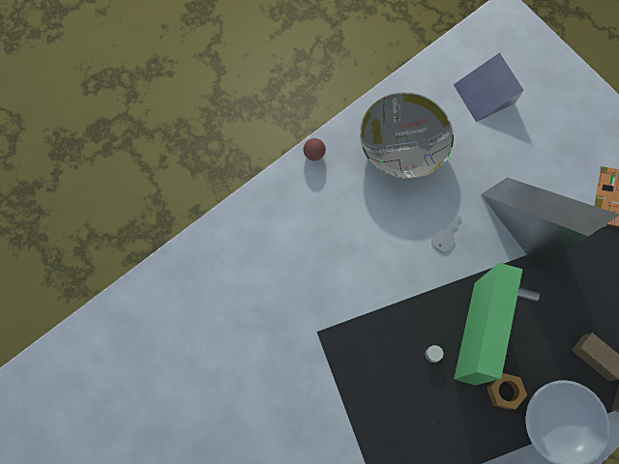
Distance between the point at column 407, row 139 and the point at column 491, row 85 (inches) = 5.4
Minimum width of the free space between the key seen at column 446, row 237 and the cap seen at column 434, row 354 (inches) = 4.9
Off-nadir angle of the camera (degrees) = 16
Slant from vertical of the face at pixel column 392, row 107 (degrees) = 34
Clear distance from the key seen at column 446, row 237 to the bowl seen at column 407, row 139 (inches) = 2.7
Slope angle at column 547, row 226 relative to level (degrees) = 89
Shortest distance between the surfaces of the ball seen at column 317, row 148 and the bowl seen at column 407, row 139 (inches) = 1.9
